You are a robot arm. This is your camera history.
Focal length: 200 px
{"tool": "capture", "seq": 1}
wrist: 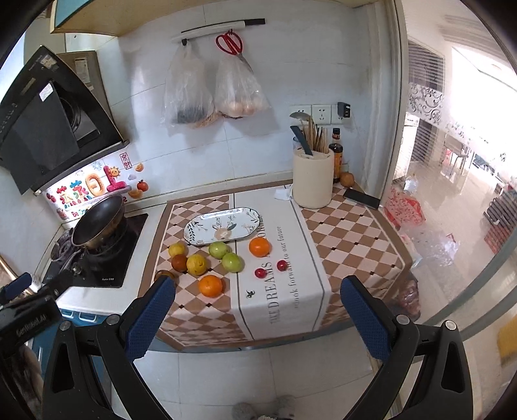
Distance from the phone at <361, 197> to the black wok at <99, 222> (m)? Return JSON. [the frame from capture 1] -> {"result_m": 1.182}
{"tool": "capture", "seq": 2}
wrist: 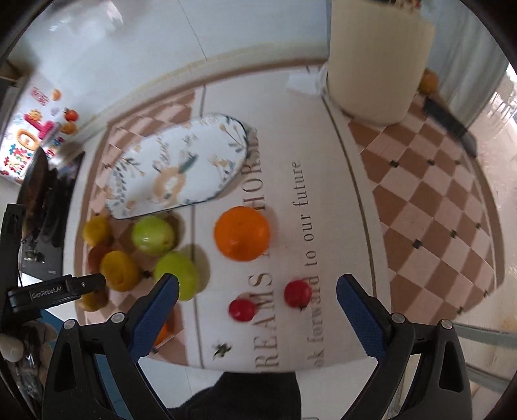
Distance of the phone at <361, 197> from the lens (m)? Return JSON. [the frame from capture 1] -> {"result_m": 0.742}
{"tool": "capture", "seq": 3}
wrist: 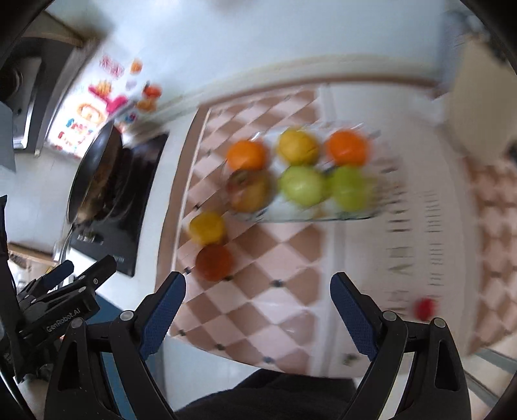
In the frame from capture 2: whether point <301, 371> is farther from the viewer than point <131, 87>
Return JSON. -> {"result": false}
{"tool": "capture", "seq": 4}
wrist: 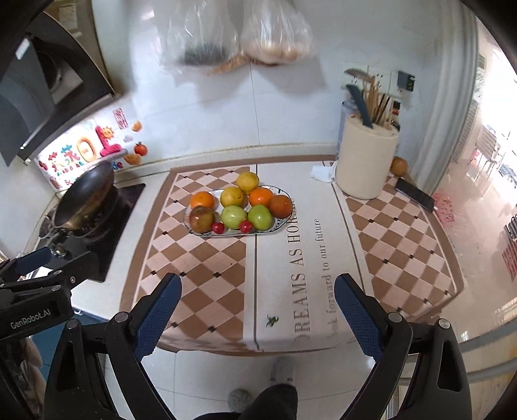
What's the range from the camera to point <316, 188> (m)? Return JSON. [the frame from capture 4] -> {"result_m": 0.560}
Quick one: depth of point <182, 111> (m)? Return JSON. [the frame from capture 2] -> {"result_m": 0.350}
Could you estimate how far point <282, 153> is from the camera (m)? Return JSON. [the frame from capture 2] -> {"result_m": 0.277}
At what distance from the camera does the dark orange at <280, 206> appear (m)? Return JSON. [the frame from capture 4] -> {"result_m": 0.447}
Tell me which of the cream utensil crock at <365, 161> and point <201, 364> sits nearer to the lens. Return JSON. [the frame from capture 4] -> {"result": "cream utensil crock at <365, 161>"}
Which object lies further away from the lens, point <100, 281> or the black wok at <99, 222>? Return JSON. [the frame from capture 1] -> {"result": "black wok at <99, 222>"}
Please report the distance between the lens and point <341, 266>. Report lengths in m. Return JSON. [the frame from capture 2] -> {"result_m": 0.220}
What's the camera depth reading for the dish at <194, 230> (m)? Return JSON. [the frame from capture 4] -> {"result_m": 0.457}
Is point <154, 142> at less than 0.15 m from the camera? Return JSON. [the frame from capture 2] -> {"result": false}
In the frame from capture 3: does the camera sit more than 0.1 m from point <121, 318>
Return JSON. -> {"result": false}
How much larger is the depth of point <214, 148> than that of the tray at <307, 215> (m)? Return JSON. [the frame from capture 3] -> {"result_m": 0.135}
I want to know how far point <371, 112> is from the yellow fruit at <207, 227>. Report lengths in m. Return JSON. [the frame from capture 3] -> {"result_m": 0.350}
